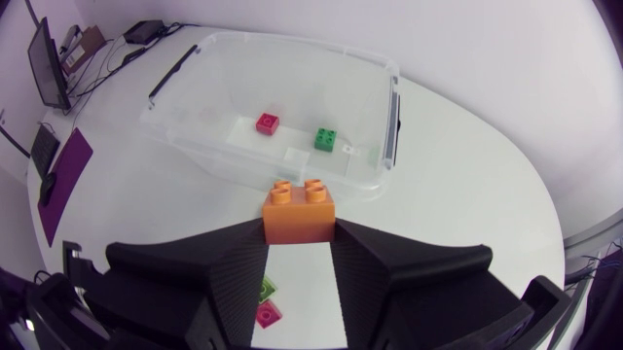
distance from camera to pixel (294, 62), in meters?
0.290
distance from camera to pixel (199, 157), in meters?
0.293
distance from camera to the orange brick at (299, 211), in meters?
0.092
distance from camera to the pink brick at (267, 122), in meters?
0.392
distance from camera to pixel (455, 120), in meters?
0.419
distance from camera to pixel (375, 67), in meters?
0.256
